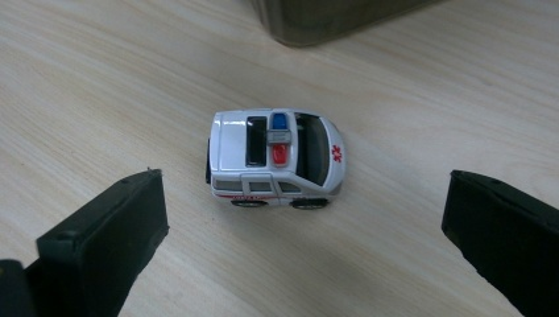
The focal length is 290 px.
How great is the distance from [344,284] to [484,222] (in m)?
0.075

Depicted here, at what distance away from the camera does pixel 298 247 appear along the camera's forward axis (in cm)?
13.6

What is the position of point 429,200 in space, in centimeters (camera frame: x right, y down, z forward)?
(7.3, 2.0, 13.9)

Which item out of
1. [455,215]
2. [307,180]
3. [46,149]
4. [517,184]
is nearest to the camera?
[455,215]

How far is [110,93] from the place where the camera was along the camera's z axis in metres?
0.168

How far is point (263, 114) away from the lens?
0.369 ft

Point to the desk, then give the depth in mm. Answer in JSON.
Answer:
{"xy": [99, 85], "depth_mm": 169}

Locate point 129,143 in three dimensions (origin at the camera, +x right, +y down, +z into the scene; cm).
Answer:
(-8.2, -0.8, 15.7)

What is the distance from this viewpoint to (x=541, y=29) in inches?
6.40

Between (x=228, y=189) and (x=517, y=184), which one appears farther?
(x=517, y=184)

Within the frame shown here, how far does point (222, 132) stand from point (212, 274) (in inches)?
2.73

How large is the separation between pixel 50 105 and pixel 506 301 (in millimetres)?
255

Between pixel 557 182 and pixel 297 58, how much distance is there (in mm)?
145

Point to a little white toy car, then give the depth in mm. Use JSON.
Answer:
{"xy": [276, 159], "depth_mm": 108}

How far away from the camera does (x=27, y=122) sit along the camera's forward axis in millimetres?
166

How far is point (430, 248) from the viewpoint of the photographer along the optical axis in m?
0.133

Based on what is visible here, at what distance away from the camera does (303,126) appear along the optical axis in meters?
0.116

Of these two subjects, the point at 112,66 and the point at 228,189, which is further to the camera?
the point at 112,66

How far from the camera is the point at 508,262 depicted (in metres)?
0.066
